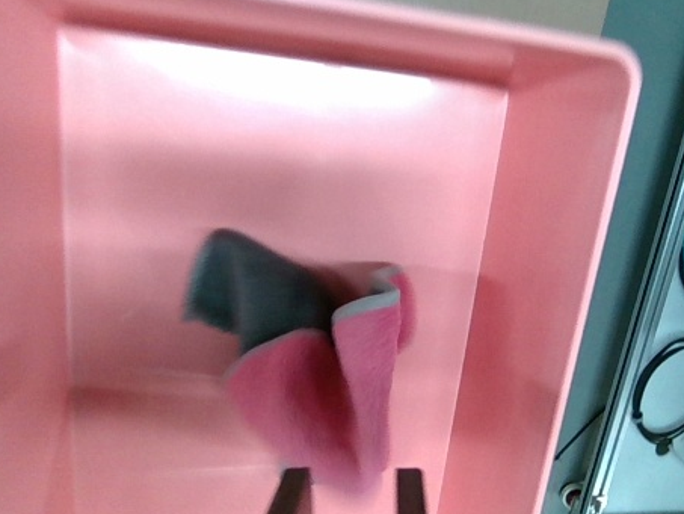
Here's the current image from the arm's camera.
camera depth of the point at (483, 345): 32.3 centimetres
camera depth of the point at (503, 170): 31.2 centimetres
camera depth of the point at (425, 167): 31.4 centimetres
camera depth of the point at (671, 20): 103.0 centimetres
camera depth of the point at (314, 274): 32.2 centimetres
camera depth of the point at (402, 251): 32.6 centimetres
